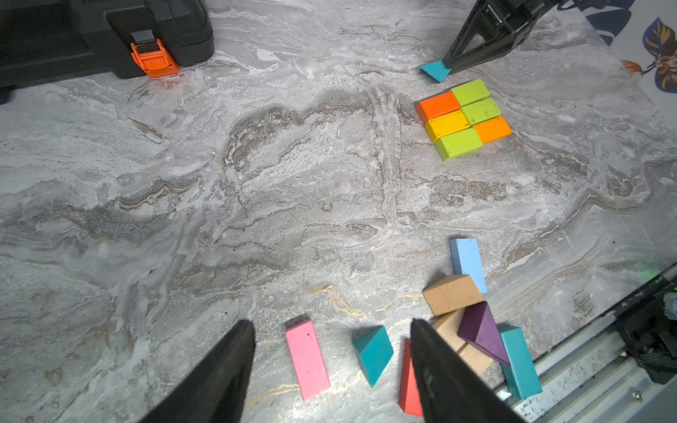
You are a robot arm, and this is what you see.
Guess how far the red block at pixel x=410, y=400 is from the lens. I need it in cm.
24.1
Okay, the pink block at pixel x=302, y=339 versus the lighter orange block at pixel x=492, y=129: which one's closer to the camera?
pink block
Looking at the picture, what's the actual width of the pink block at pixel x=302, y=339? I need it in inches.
1.1
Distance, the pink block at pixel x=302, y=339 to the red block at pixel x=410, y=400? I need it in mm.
125
